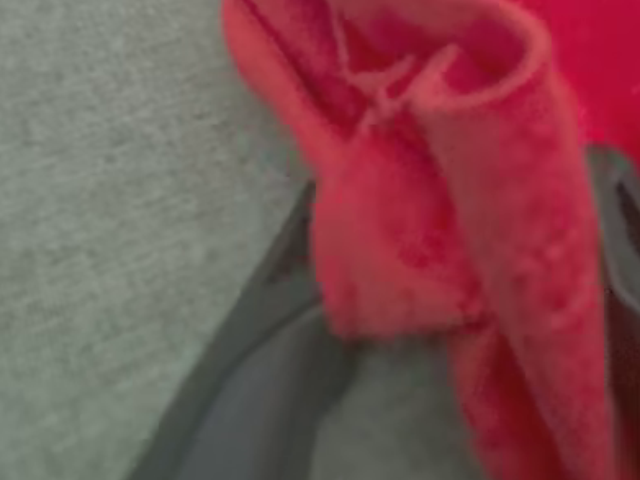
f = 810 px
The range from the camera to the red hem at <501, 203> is 3 in.
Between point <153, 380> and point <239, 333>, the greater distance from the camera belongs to point <153, 380>.
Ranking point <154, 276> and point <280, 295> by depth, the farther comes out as point <154, 276>.
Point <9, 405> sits 4 in from the camera.
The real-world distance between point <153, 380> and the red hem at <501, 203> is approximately 2 in.
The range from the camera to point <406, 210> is 4 in.
